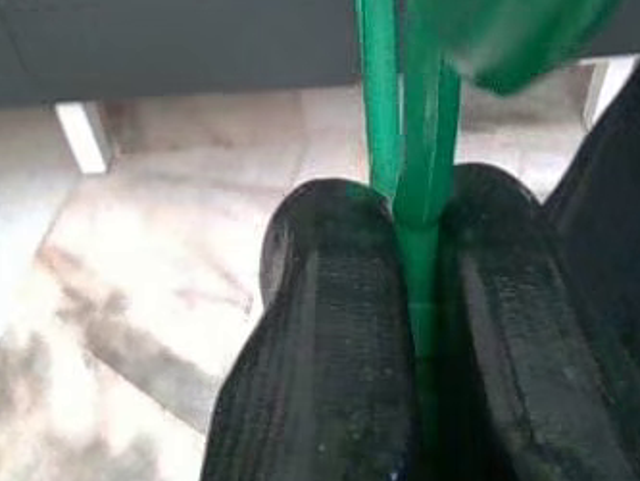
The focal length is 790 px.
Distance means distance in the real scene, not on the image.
- Distance (pixel (273, 177), pixel (6, 77)): 38.5 centimeters
- pixel (6, 77) vs pixel (273, 177) farther: Pixel (273, 177)
- farther target (pixel (185, 329), pixel (483, 177)): Pixel (185, 329)
- pixel (89, 456) or pixel (450, 245) farther away: Pixel (89, 456)
- viewer distance to pixel (348, 299): 6.7 centimeters
